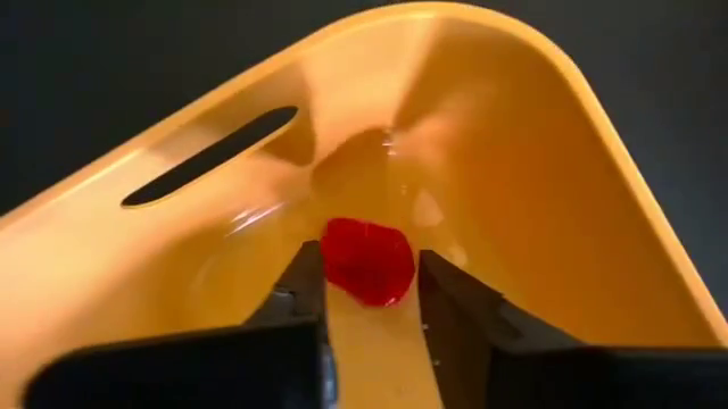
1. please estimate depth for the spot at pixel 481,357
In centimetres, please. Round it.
6
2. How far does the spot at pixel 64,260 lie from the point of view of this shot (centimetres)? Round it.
9
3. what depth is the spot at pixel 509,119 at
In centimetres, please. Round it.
11
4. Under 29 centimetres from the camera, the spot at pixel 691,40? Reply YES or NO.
YES
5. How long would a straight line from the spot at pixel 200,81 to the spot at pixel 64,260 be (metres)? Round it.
0.10
